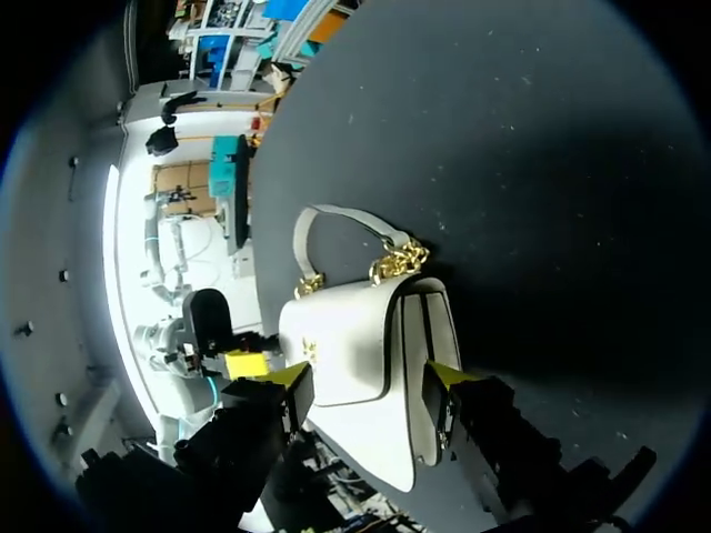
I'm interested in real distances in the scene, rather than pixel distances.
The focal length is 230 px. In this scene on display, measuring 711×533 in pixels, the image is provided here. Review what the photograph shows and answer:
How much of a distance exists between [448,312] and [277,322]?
0.460 metres

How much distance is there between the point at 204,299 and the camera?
25.2cm

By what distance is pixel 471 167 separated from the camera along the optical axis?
10.9 centimetres

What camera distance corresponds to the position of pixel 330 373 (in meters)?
0.146

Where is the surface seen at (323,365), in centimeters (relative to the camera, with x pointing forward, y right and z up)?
(15.4, -3.1, -6.3)

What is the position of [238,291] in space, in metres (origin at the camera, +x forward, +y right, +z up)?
(2.223, -1.376, -0.171)

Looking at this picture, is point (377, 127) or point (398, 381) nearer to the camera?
point (398, 381)

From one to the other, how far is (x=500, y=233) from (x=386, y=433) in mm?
123

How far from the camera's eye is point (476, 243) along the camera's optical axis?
0.380 ft

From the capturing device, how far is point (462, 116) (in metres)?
0.105

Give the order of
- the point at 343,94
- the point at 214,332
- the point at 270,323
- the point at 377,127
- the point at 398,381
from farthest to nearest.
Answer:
the point at 270,323 → the point at 214,332 → the point at 343,94 → the point at 377,127 → the point at 398,381

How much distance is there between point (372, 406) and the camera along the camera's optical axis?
0.117 metres

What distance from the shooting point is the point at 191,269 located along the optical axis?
1.799 metres

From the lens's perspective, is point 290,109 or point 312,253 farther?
point 290,109

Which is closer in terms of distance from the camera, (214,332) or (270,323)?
(214,332)

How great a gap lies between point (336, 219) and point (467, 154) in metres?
0.148

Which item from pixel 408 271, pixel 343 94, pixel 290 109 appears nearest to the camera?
pixel 408 271

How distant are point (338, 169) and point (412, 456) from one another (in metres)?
0.241

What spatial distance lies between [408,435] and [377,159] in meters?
0.187

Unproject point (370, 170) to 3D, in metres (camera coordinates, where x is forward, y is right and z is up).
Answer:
(0.178, 0.002, 0.085)

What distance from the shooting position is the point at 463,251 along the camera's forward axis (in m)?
0.123

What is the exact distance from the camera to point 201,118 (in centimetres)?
198.6

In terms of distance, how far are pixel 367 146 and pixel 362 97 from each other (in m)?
0.056
